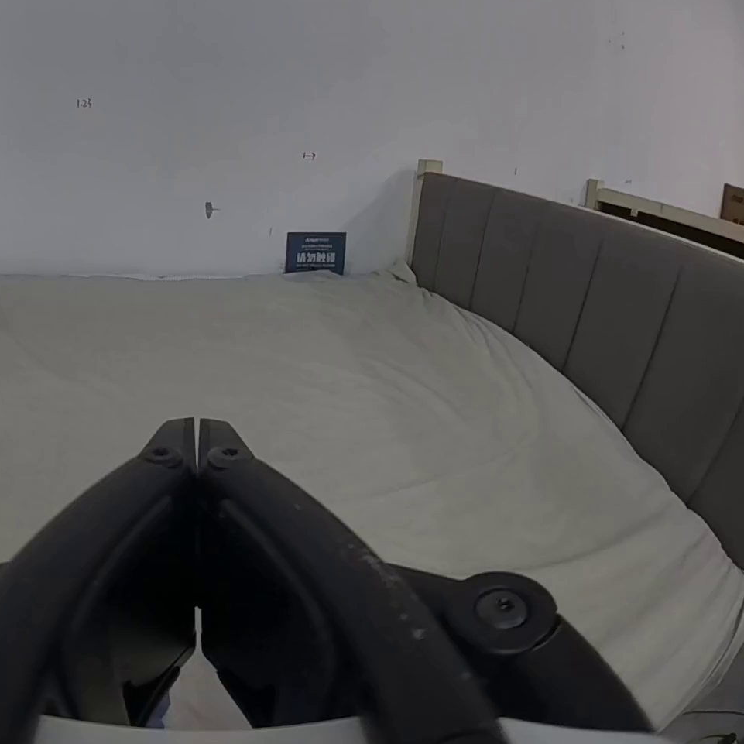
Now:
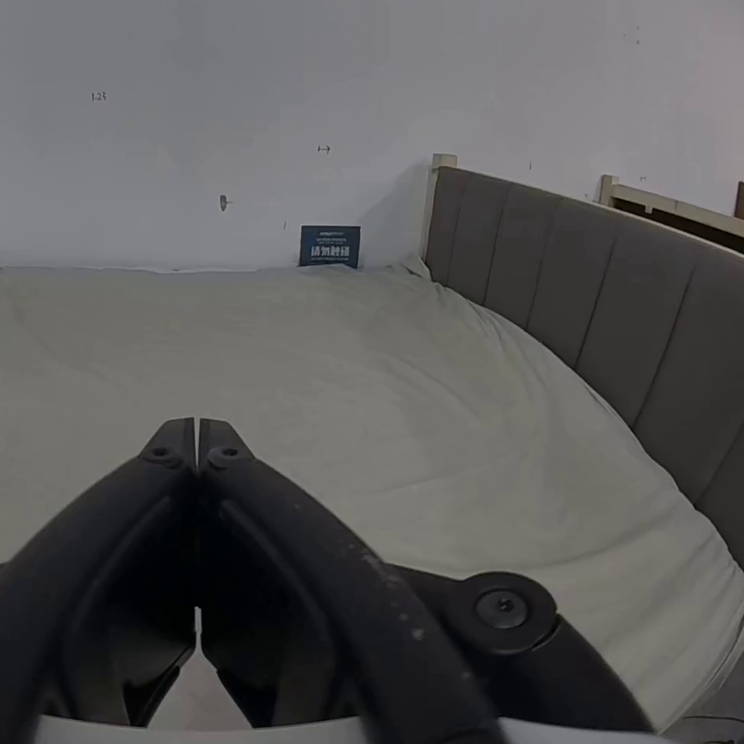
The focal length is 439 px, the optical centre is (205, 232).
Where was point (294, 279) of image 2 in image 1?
[280, 286]
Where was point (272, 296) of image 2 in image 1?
[259, 302]
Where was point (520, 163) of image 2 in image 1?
[505, 169]
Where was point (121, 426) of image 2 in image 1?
[108, 433]
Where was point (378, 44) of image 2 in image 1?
[363, 51]
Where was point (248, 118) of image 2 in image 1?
[234, 124]
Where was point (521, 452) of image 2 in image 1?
[510, 454]
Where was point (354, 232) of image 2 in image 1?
[340, 238]
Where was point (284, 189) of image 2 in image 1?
[270, 196]
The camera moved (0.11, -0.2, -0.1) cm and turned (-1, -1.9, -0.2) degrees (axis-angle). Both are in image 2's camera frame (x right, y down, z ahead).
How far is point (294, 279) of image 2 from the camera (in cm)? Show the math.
In image 1: (280, 286)
Lens distortion: small
Corrected for the turn = (280, 286) rotated by (1, 1.9, 0.2) degrees = (295, 279)
Parallax in x = 295 - 294 = 1 px, too small to triangulate
Depth by eye ≈ 109.4 cm
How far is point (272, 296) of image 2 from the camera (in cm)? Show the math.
In image 1: (259, 302)
Lens distortion: small
Corrected for the turn = (259, 302) rotated by (1, 1.9, 0.2) degrees = (273, 295)
Parallax in x = 273 - 272 = 1 px, too small to triangulate
Depth by eye ≈ 98.7 cm
